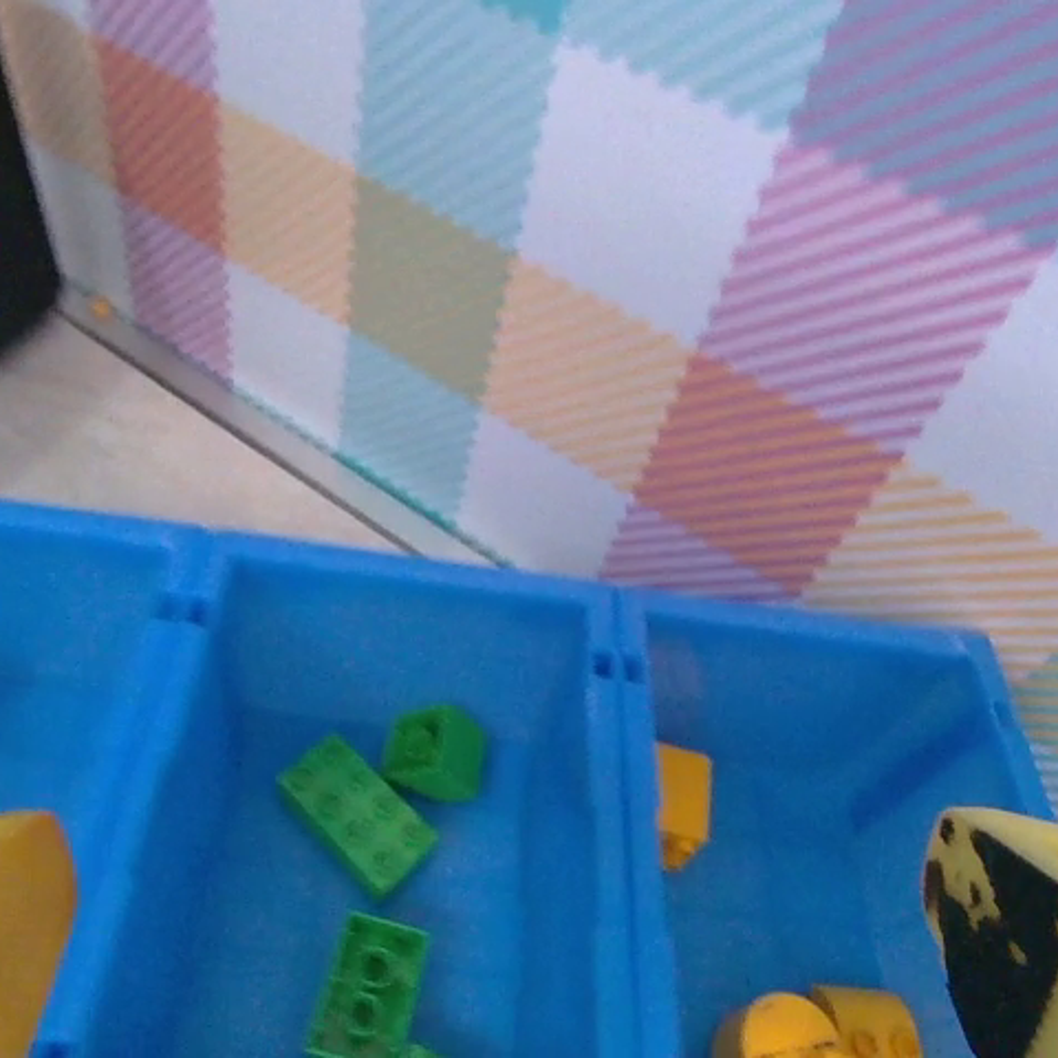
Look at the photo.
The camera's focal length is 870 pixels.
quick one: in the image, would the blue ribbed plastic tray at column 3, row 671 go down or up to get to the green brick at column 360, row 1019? down
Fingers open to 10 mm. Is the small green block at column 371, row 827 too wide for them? Yes.
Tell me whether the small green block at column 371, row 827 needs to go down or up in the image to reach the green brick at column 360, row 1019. down
